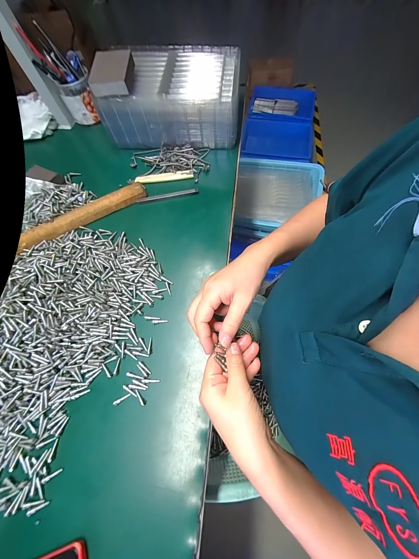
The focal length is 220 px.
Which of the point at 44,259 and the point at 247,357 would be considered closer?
the point at 247,357

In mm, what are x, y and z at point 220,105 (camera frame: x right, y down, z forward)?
(20, -324, 416)

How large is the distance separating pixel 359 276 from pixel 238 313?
12.8 centimetres

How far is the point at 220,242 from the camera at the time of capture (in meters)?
0.40

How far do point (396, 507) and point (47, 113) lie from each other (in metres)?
0.84

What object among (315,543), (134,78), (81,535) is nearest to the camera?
(315,543)

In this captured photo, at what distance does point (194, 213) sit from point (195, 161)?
0.13 m

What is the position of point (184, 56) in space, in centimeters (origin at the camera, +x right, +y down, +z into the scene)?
(-5.2, -46.9, 47.1)

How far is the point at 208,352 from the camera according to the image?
0.26m

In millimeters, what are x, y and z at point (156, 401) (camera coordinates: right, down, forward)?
(-74, 169, 308)

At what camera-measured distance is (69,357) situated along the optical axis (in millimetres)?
326

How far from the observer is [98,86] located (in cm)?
39.7

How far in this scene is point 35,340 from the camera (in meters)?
0.32

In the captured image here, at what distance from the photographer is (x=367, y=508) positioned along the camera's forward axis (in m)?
0.15

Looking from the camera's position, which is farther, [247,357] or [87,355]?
[87,355]

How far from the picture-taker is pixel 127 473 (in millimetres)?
278

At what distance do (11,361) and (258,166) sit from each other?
2.954 ft

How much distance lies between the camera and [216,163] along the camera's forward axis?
19.79 inches

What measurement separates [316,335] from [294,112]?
1.80m

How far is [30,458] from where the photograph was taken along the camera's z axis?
0.938 feet

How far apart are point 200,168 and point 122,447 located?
0.50 meters

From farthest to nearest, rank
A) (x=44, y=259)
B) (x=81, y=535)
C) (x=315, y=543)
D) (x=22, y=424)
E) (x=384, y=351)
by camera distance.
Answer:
1. (x=44, y=259)
2. (x=22, y=424)
3. (x=81, y=535)
4. (x=315, y=543)
5. (x=384, y=351)

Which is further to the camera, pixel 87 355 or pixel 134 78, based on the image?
pixel 134 78
